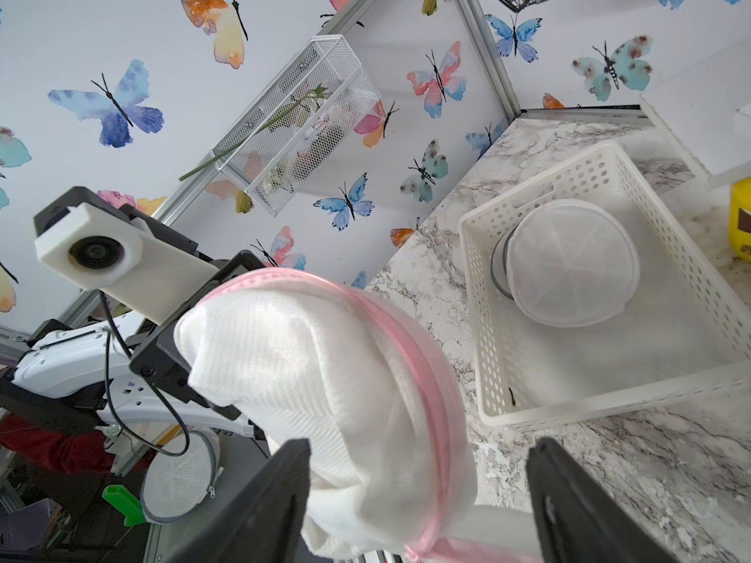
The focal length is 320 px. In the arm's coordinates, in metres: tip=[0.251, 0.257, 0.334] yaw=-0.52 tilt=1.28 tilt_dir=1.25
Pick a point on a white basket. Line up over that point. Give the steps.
White basket: at (685, 345)
Spot straight below the gripper: (611, 554)
Offset right in the picture: about 0.137 m
Offset up in the picture: about 0.159 m
Picture right, in the arm's axes = (cos(yaw), sin(yaw)) = (cos(-0.52), sin(-0.52)) = (0.868, -0.497)
Picture up, in the arm's axes = (-sin(yaw), cos(yaw)) = (0.497, 0.868)
Move = offset right * picture right + offset up * picture up = 0.137 * (0.868, -0.497) + 0.159 * (0.497, 0.868) = (0.198, 0.070) m
Goal = tip + move = (0.251, 0.257) + (0.198, 0.070) = (0.449, 0.327) m
Length of the move = sqrt(0.198^2 + 0.070^2) = 0.210 m
Lined up to begin with (within 0.02 m)? 0.210 >= 0.02, so no
